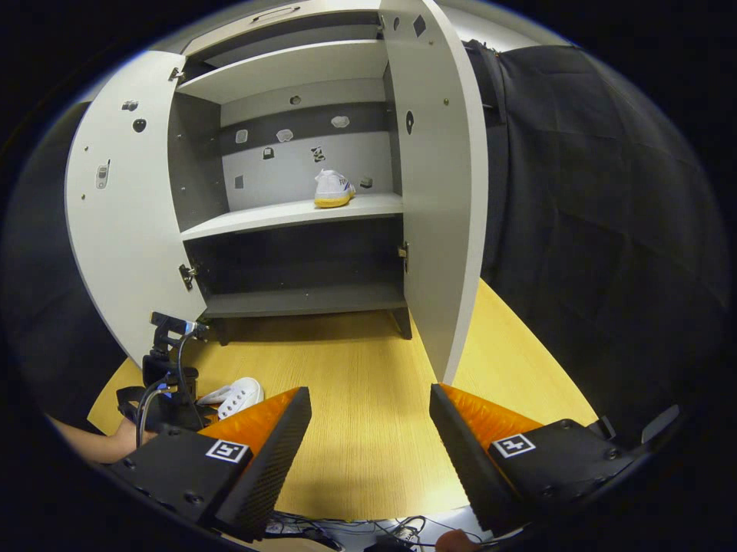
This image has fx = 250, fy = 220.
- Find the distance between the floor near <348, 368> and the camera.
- The distance between the lens and the floor near <348, 368> is 19.1 inches.
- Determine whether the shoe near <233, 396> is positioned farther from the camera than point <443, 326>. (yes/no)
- yes
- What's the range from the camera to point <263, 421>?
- In this image, the depth of point <263, 421> is roughly 3.6 inches.
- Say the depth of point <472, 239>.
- From the lens, point <472, 239> is about 7.7 inches away.
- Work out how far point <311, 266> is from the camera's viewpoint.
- The picture puts point <311, 266> at a depth of 27.8 inches.
